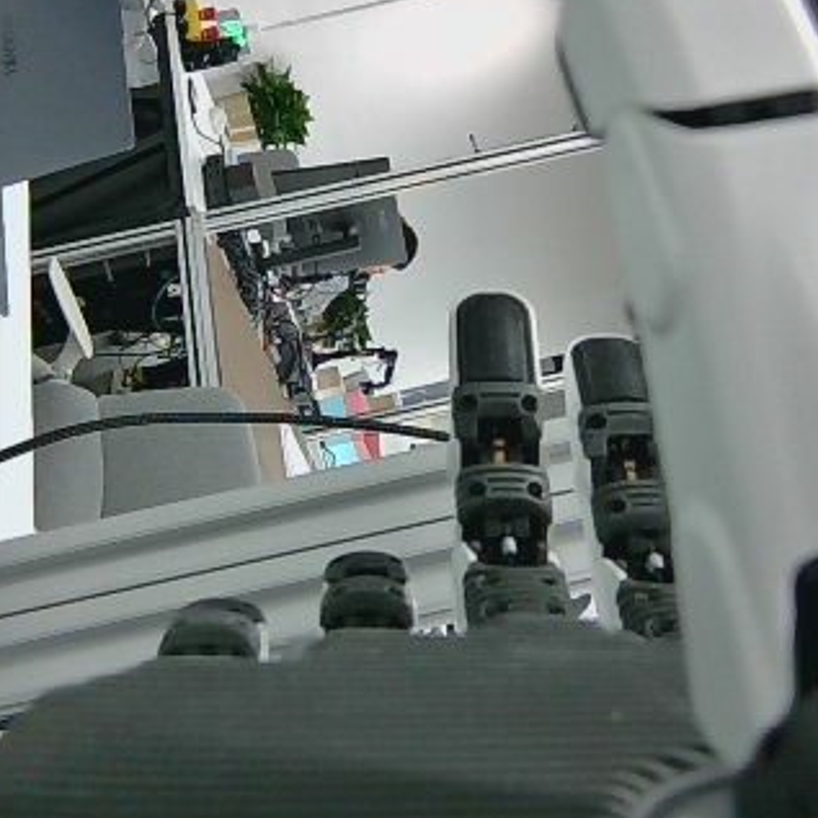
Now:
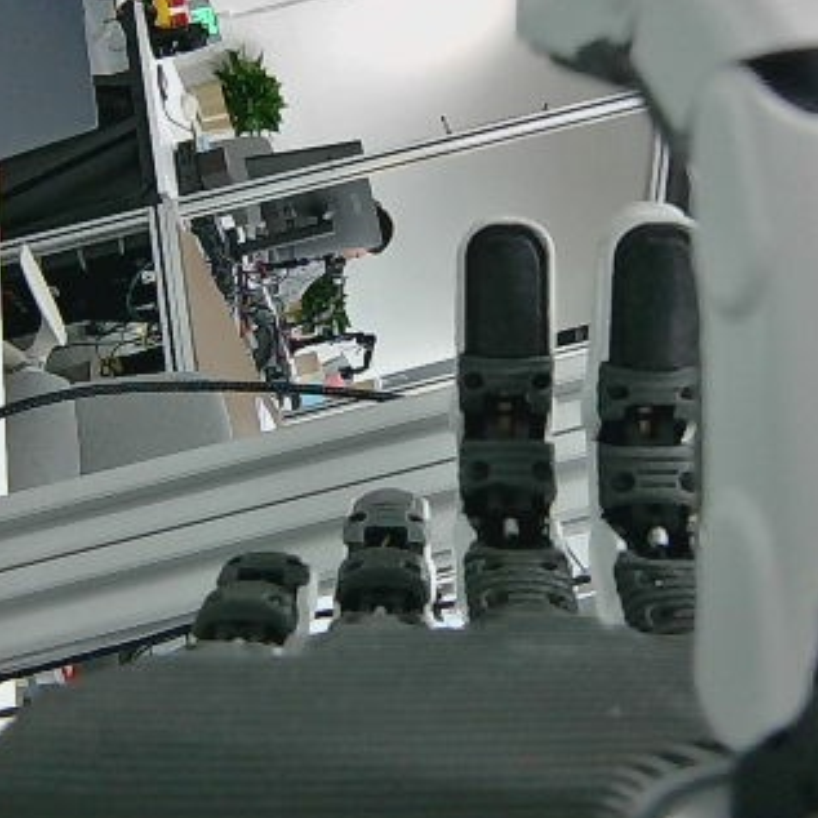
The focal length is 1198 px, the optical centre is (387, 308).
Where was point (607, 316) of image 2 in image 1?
moved
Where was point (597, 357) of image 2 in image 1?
moved
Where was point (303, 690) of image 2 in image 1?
on the gripper
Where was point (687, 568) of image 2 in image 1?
hidden
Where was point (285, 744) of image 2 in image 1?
on the gripper
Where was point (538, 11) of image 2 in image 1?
moved
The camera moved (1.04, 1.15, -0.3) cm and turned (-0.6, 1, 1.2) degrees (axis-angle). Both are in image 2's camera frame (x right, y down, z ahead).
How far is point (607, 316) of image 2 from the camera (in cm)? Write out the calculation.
Match in image 1: it moved, so can't triangulate
Depth by eye ~ 20.6 cm
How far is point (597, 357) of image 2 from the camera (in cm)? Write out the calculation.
Match in image 1: it moved, so can't triangulate
Depth by eye ~ 20.7 cm
